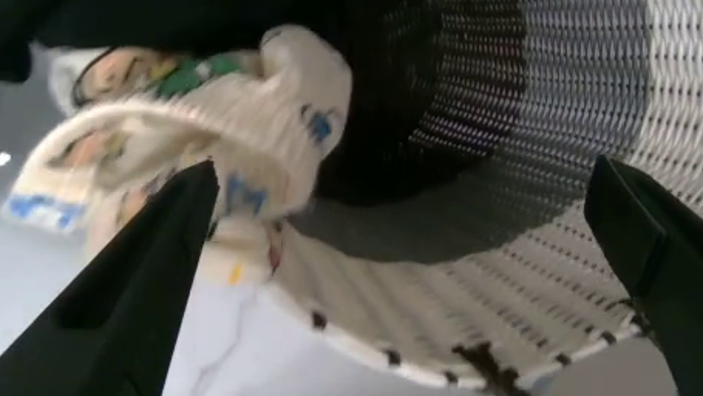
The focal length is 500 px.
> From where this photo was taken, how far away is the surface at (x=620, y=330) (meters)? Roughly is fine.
0.31 m
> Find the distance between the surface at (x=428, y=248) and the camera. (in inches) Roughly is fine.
17 in
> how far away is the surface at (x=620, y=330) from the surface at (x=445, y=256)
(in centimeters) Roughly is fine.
15 cm
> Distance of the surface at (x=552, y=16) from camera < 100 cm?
Yes
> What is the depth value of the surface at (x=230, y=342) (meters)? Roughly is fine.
0.74 m
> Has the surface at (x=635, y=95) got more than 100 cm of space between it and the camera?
No
